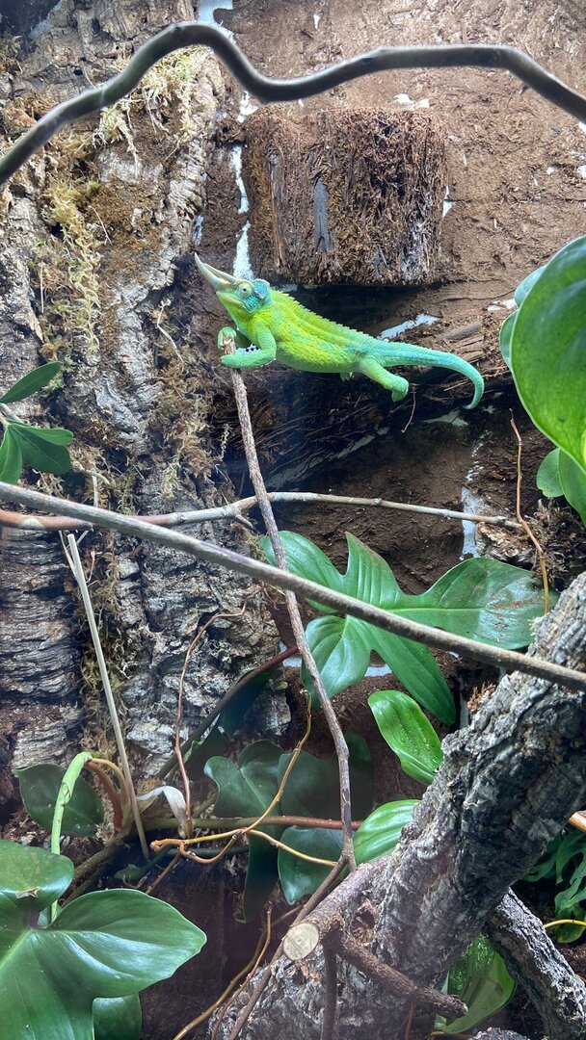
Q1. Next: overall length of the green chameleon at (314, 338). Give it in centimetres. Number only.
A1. 27.0

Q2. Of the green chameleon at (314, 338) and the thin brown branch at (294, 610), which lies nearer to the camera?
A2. thin brown branch

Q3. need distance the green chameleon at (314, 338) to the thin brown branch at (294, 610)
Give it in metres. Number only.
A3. 0.261

